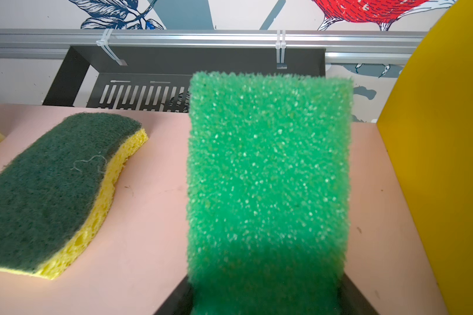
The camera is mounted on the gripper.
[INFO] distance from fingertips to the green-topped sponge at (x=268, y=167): 5.4cm.
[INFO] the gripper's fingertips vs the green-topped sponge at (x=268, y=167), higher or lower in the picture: Lower.
